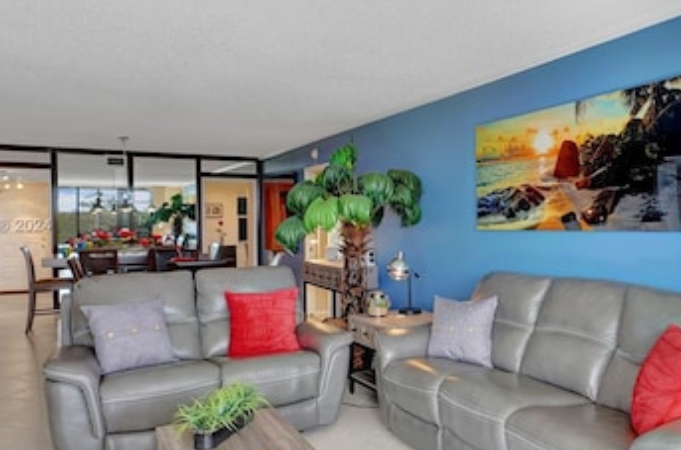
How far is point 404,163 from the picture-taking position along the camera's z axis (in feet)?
16.8

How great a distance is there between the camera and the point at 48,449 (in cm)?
352

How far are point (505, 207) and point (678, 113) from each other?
139 cm

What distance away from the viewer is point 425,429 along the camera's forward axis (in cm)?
296

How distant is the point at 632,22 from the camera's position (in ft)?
8.81

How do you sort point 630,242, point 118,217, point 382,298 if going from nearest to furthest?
1. point 630,242
2. point 382,298
3. point 118,217

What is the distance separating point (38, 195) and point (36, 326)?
478cm

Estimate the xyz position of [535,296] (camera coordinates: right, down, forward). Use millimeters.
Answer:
(1169, 428, 3104)

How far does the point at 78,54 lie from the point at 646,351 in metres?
3.71

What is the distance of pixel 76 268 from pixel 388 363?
16.0 feet

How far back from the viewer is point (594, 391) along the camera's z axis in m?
2.48

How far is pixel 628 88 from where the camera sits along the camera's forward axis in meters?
2.81

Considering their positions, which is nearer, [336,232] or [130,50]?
[130,50]

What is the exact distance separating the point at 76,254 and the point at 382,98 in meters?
4.41

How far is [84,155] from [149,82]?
4749 millimetres

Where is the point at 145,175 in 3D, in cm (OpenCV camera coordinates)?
(-319, -84, 996)

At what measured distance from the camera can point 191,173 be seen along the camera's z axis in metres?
9.47

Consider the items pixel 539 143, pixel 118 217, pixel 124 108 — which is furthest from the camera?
pixel 118 217

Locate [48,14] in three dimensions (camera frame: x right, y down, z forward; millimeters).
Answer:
(-1425, -1056, 3034)

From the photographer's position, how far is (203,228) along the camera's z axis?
9.61 metres

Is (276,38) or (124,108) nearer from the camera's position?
(276,38)

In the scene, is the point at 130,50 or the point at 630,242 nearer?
the point at 630,242

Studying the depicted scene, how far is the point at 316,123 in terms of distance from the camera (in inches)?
237
